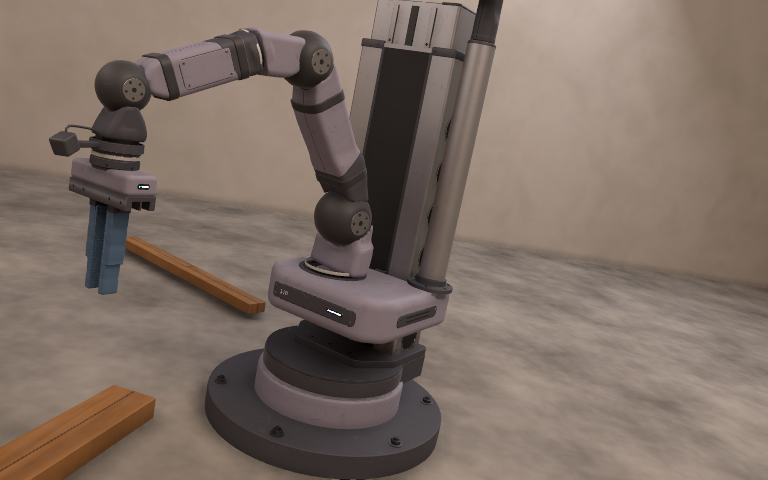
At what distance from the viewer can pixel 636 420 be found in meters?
1.621

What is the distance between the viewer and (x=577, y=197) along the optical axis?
3874 millimetres

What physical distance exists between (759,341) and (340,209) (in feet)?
7.752

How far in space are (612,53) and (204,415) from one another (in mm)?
3309

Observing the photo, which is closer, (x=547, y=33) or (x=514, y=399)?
(x=514, y=399)

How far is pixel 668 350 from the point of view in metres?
2.321

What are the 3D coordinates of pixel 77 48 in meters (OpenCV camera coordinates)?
(-1.502, -0.938, 3.151)

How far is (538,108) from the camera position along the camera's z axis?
12.135ft

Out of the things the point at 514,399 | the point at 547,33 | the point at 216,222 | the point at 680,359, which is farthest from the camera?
the point at 547,33

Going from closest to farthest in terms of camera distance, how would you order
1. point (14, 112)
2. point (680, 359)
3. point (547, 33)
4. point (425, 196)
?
point (425, 196), point (680, 359), point (14, 112), point (547, 33)

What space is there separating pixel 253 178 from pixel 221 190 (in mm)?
181

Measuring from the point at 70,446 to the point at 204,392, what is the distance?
0.357 m

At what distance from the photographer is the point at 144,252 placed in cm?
210.3

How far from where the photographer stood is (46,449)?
0.960 meters

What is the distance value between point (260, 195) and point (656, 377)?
2232 millimetres

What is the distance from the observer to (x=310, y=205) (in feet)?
11.670

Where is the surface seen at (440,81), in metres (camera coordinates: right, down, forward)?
(0.105, -0.296, 1.199)

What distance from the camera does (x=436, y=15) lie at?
3.942 ft

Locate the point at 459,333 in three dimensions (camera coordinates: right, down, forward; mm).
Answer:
(239, 296, 2037)

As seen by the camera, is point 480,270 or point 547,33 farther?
point 547,33

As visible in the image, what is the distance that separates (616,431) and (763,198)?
330.5cm

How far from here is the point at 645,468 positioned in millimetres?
1371

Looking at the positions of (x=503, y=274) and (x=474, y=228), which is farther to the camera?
(x=474, y=228)
